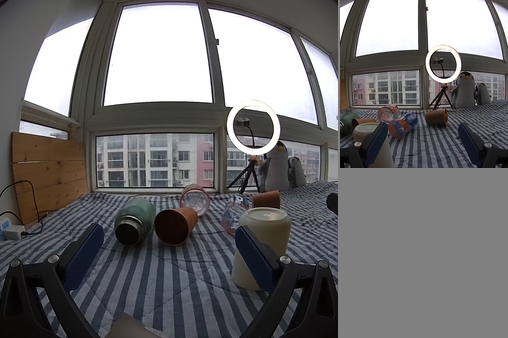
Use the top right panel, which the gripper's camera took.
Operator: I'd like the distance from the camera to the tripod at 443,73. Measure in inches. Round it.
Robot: 27 in from the camera.
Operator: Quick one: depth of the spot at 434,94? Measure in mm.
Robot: Its depth is about 818 mm.
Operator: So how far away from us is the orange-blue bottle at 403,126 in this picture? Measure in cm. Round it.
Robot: I'd estimate 30 cm.
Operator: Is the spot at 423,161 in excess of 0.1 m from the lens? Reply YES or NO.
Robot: YES
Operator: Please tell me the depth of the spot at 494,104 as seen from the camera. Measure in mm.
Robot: 625 mm or so.
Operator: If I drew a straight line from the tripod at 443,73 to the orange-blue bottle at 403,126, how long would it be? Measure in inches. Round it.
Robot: The distance is about 19 in.
